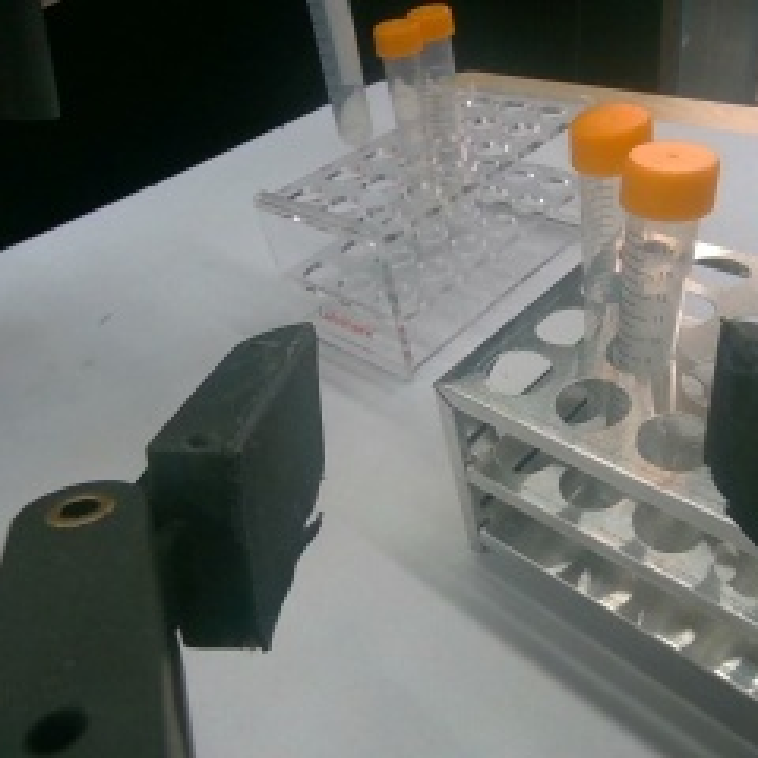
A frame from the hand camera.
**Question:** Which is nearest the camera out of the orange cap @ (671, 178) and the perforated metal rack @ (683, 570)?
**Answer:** orange cap

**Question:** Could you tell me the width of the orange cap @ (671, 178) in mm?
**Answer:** 19

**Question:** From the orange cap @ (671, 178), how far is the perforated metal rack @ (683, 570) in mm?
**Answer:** 93

